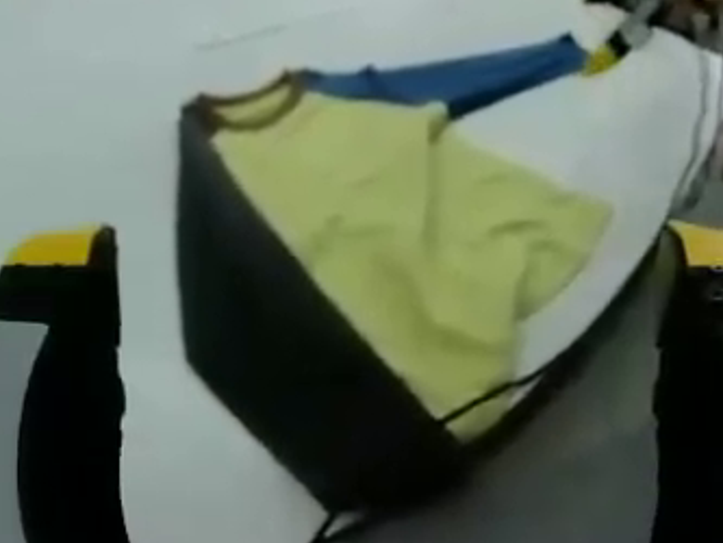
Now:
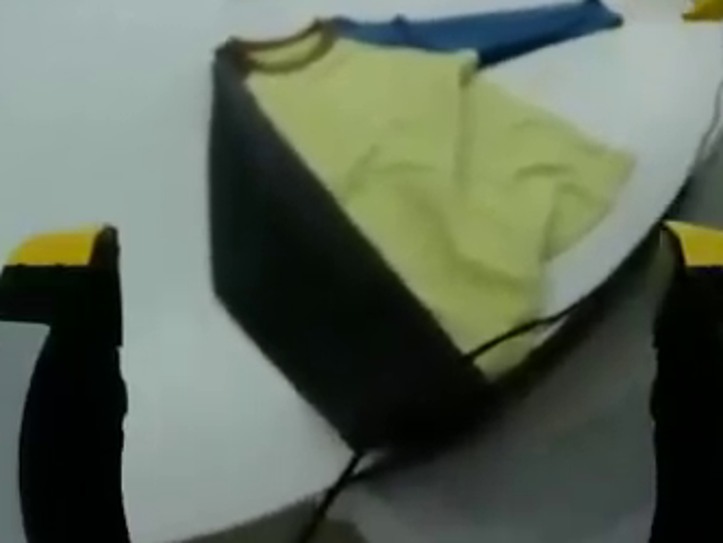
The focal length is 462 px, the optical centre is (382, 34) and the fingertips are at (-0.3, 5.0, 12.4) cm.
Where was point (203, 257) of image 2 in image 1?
[173, 317]
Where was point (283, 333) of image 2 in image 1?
[253, 398]
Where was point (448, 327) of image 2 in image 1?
[419, 393]
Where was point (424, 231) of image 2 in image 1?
[393, 296]
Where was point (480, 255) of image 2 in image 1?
[451, 319]
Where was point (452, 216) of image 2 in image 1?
[421, 279]
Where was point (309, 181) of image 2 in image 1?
[275, 244]
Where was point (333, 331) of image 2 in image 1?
[303, 397]
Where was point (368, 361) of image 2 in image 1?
[338, 427]
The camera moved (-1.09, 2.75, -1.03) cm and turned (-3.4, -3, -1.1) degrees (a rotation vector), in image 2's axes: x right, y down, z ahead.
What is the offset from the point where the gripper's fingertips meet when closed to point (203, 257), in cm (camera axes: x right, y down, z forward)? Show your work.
In image 1: (173, 317)
Lens distortion: too large to triangulate
Estimated depth ~ 28.9 cm
Right of the camera ~ -13.0 cm
Down from the camera ~ 16.1 cm
Offset = (right, down, depth) - fingertips = (-13.0, 16.1, 28.9) - (-0.3, 5.0, 12.4) = (-12.7, 11.1, 16.5) cm
Is that point where the fingertips would close? no
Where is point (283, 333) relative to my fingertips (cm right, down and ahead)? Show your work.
In image 1: (253, 398)
Lens distortion: too large to triangulate
Estimated depth ~ 24.2 cm
Right of the camera ~ -6.3 cm
Down from the camera ~ 18.8 cm
Offset = (right, down, depth) - fingertips = (-6.3, 18.8, 24.2) - (-0.3, 5.0, 12.4) = (-6.0, 13.8, 11.8) cm
Is that point where the fingertips would close? no
